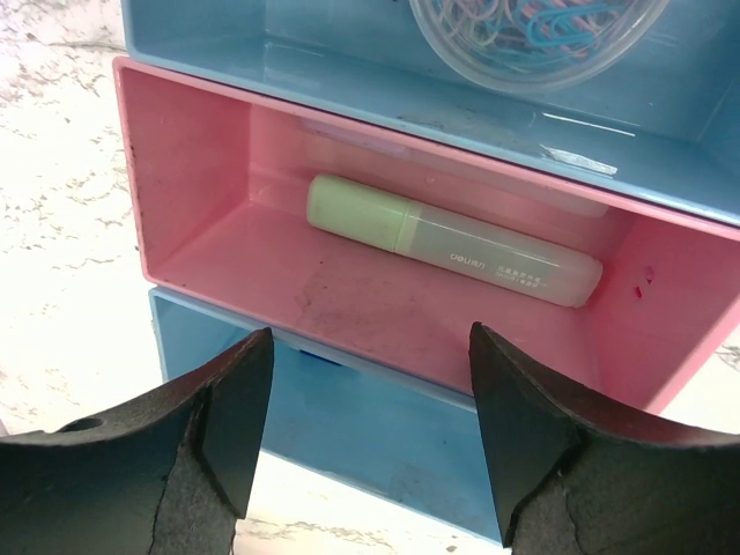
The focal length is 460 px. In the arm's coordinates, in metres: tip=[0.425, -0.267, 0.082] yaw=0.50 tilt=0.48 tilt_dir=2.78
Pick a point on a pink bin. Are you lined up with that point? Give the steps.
Pink bin: pixel (224, 158)
Spot straight below the gripper: (389, 304)
Error right in the picture ≈ -0.076 m
Error up in the picture ≈ 0.042 m
Picture right, in the arm's axes = (cos(yaw), sin(yaw)) = (cos(0.50), sin(0.50)) = (0.878, 0.479)
Picture up, in the arm's axes = (-sin(yaw), cos(yaw)) = (-0.479, 0.878)
Move = error right · picture right + error up · picture up = -0.076 · (0.878, 0.479) + 0.042 · (-0.479, 0.878) = (-0.087, 0.000) m
Goal = tip + move = (0.425, -0.267) + (-0.087, 0.000) = (0.338, -0.267) m
Length of the move = √((-0.087)² + 0.000²) = 0.087 m
Lined up (within 0.02 m)? 0.087 ≥ 0.02, so no
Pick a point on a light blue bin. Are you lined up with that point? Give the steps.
Light blue bin: pixel (397, 436)
Spot straight below the gripper: (389, 304)
Error right in the picture ≈ 0.005 m
Error up in the picture ≈ -0.066 m
Picture right, in the arm's axes = (cos(yaw), sin(yaw)) = (cos(0.50), sin(0.50)) = (0.878, 0.479)
Picture up, in the arm's axes = (-sin(yaw), cos(yaw)) = (-0.479, 0.878)
Move = error right · picture right + error up · picture up = 0.005 · (0.878, 0.479) + (-0.066) · (-0.479, 0.878) = (0.036, -0.056) m
Goal = tip + move = (0.425, -0.267) + (0.036, -0.056) = (0.461, -0.323) m
Length of the move = √(0.036² + (-0.056)²) = 0.067 m
Lined up (within 0.02 m)? 0.067 ≥ 0.02, so no
